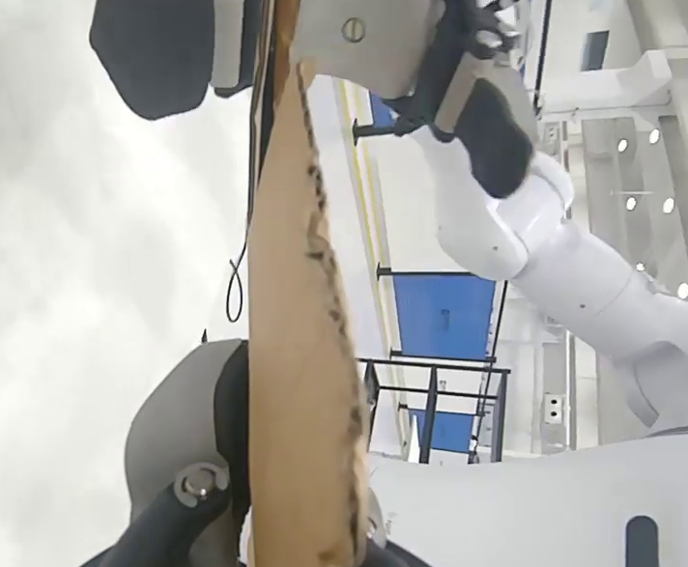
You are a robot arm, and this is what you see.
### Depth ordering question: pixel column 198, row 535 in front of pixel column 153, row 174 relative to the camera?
yes

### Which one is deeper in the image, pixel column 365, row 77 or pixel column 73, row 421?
pixel column 73, row 421

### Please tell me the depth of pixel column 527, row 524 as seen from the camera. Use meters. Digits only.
0.426

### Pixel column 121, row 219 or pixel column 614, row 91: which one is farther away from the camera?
pixel column 614, row 91

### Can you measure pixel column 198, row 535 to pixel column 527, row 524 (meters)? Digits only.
0.442

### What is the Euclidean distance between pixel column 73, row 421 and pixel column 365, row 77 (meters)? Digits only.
0.323

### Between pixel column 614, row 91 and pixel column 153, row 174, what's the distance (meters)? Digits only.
6.102

